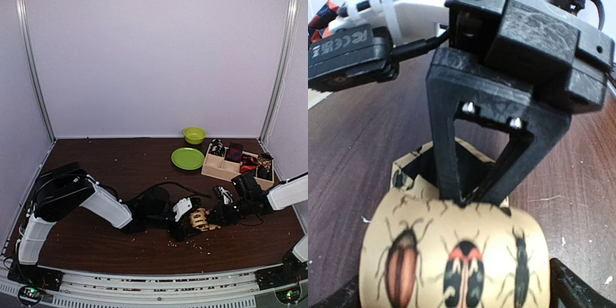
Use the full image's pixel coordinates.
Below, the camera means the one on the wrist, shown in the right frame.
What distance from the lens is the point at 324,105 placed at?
0.738 ft

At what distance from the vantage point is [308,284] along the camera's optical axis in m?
0.093

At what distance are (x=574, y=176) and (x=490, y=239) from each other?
0.381ft

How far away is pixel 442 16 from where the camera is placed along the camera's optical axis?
9.0cm

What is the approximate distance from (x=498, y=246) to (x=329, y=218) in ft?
0.396

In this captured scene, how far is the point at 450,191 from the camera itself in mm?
102

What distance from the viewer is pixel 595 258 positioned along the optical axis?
108mm

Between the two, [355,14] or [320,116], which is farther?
[320,116]

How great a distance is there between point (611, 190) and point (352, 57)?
195 millimetres

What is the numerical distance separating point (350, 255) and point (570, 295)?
0.120 meters

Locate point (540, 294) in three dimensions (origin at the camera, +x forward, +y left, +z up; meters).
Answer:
(0.061, -0.027, -0.049)

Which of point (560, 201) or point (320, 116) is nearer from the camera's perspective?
point (560, 201)

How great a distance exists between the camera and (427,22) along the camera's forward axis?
0.094m

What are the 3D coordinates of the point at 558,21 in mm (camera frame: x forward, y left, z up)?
(57, -32, 44)

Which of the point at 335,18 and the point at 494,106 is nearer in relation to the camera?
the point at 494,106

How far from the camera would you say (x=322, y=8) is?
0.683 feet

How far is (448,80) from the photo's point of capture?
82mm
